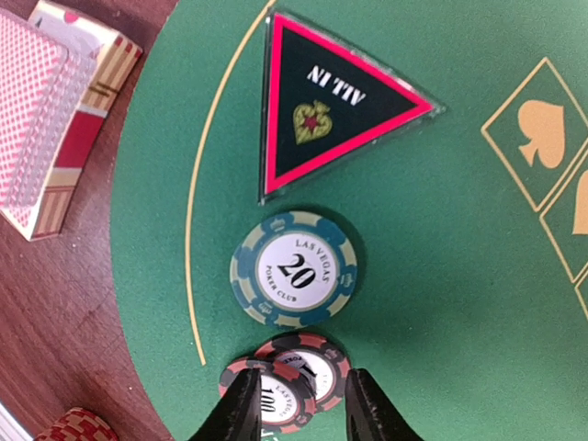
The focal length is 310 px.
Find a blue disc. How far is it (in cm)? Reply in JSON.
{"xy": [295, 264], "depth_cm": 10.1}
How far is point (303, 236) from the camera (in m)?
0.100
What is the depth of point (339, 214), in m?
0.106
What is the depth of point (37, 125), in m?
0.076
